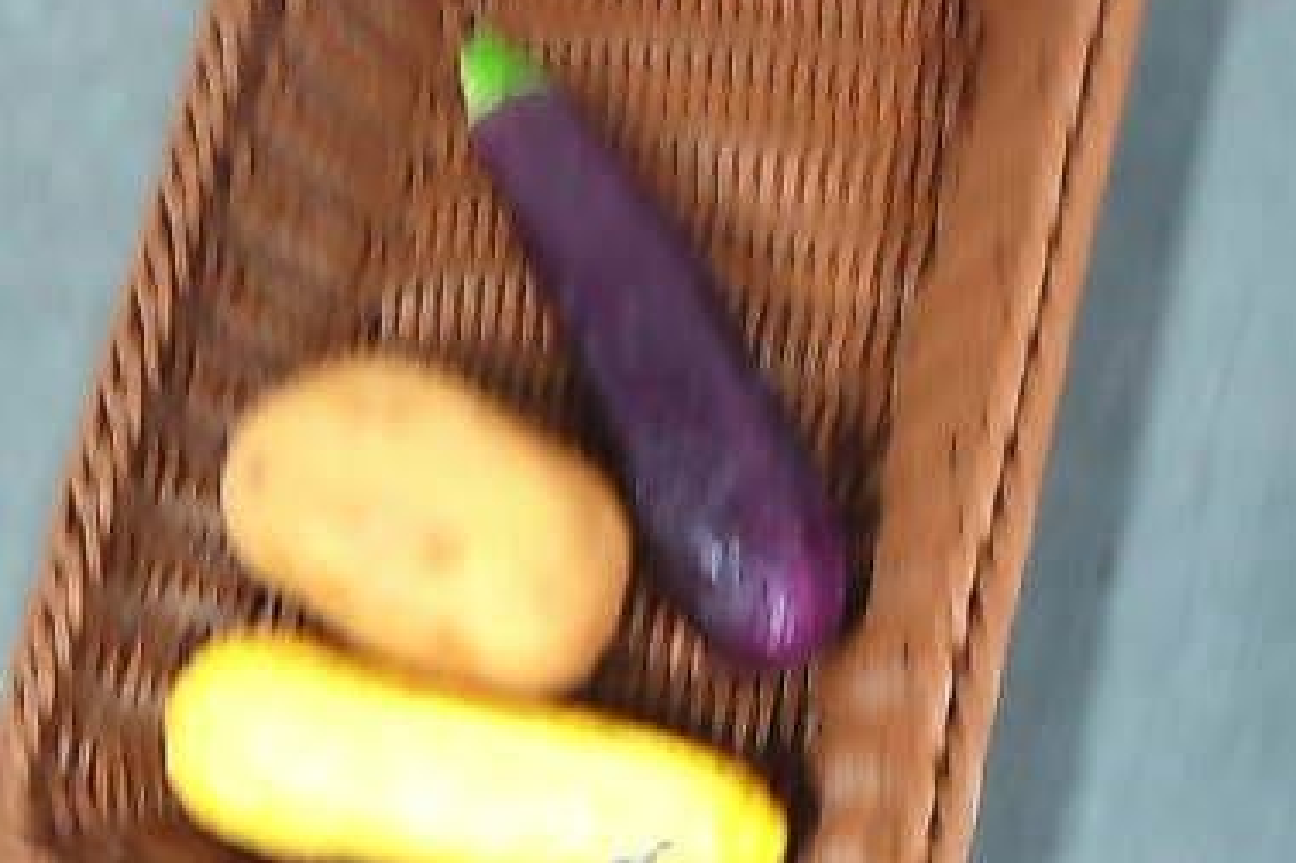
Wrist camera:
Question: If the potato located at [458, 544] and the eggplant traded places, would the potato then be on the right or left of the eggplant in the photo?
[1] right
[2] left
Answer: 1

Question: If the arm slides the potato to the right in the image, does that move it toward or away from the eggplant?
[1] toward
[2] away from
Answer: 1

